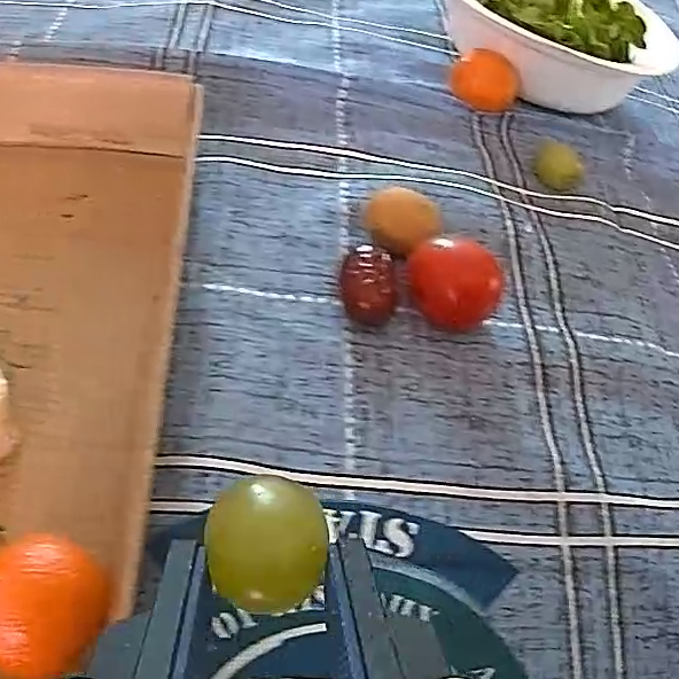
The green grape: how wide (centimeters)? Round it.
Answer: 2cm
